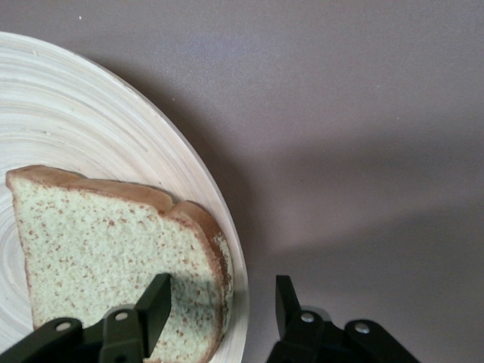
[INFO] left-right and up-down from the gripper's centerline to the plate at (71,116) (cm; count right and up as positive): -8.7, 9.6
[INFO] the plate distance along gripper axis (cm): 1.4
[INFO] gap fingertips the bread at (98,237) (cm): 7.6
